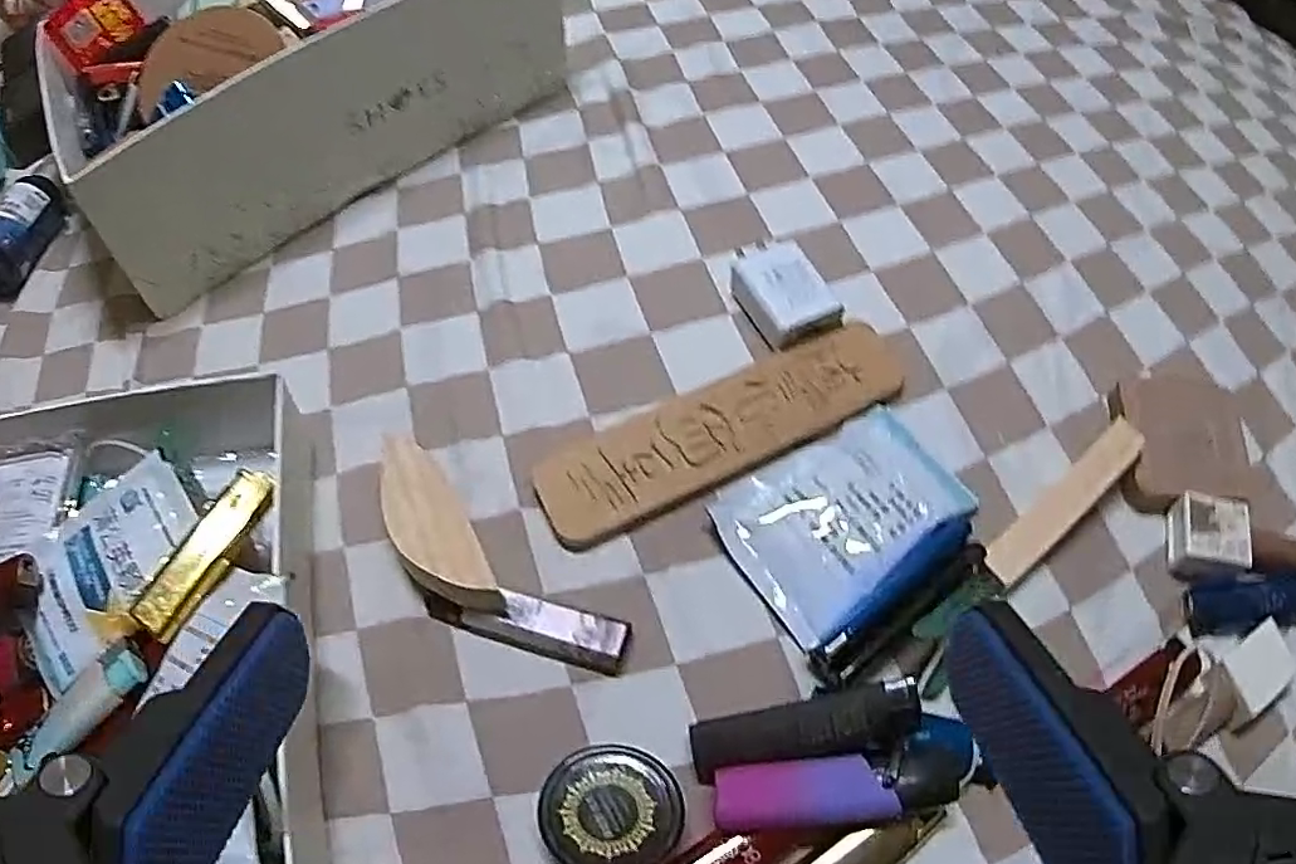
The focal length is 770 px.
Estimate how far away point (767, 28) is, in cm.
50.8
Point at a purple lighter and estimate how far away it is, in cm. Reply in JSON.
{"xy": [806, 792], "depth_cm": 22.3}
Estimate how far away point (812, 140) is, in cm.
43.5
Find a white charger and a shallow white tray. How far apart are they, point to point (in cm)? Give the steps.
White charger: at (787, 298), depth ≈ 34.0 cm
Shallow white tray: at (291, 522), depth ≈ 27.7 cm
Difference across the image ≈ 22.2 cm
Depth difference = 34.0 - 27.7 = 6.3 cm
Straight-line distance = √(difference across the image² + depth difference²) = √(22.2² + 6.3²) = 23.1 cm
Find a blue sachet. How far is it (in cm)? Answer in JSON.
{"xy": [837, 541], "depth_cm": 28.6}
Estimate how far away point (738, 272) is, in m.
0.35
